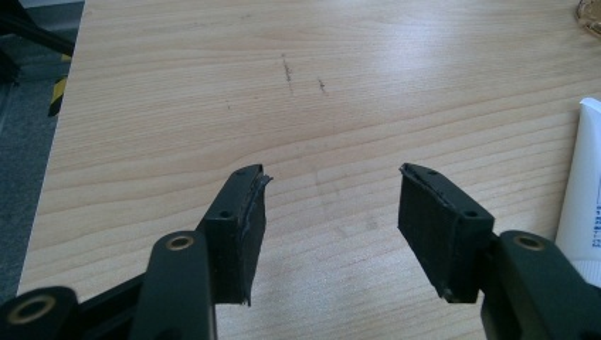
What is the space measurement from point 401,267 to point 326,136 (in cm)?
8.4

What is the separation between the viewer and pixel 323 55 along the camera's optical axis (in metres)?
0.223

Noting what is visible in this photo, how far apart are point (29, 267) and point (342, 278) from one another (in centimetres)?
14.8

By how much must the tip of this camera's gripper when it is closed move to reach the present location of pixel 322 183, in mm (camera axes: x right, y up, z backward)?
(2, -1, -55)

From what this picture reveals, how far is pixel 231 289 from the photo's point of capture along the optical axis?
0.077 meters

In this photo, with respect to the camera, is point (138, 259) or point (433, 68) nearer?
point (138, 259)

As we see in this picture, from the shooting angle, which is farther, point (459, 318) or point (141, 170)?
point (141, 170)

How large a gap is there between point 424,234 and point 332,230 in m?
0.070

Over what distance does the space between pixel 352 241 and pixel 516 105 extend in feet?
0.483

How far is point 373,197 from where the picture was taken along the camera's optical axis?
0.163 meters

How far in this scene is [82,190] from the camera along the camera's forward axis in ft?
0.544

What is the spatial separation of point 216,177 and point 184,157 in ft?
0.078

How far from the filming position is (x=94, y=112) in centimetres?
19.5

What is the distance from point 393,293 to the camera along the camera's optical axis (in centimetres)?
13.8

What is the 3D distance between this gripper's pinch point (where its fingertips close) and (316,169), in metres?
0.060

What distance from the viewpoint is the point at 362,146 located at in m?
0.181

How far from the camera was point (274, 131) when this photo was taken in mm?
187

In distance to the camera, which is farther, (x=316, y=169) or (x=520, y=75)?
(x=520, y=75)

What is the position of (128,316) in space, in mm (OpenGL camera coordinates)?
(-36, -31, -63)

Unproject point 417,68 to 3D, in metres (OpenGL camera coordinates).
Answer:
(0.084, 0.071, -0.217)

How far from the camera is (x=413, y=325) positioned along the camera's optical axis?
0.131m

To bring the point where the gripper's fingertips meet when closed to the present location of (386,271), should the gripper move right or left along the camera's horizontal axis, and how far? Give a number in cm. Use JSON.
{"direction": "right", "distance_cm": 3.0}

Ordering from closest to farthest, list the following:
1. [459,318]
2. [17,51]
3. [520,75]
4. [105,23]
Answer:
[459,318] → [520,75] → [105,23] → [17,51]

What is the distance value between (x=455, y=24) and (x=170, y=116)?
0.751 ft

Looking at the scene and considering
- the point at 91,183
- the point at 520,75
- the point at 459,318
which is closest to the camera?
the point at 459,318

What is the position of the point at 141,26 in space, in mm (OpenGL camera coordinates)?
(-126, 114, -243)

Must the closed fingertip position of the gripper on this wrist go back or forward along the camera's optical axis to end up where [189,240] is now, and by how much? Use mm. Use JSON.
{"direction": "back", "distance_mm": 43}
